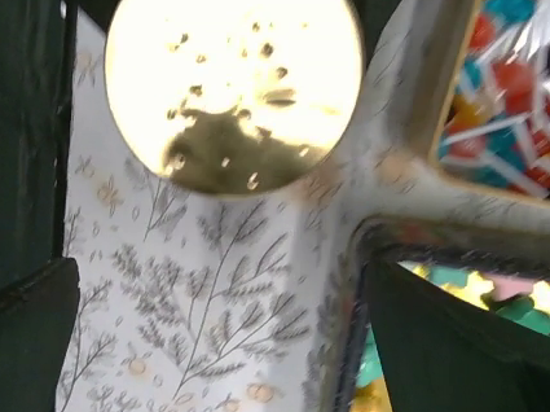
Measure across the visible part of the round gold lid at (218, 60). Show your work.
Real span ≈ 7.9 cm
Edges: (113, 15), (350, 117)
Apparent span = √((350 - 113)² + (117 - 15)²) = 258 px
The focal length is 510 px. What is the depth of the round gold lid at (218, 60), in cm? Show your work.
Distance = focal length · real span / apparent span = 510 · 7.9 / 258 = 15.6 cm
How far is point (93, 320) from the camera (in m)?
0.27
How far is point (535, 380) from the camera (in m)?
0.07
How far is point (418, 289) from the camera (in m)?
0.11
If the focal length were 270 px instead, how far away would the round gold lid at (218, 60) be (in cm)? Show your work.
Distance = focal length · real span / apparent span = 270 · 7.9 / 258 = 8.3 cm
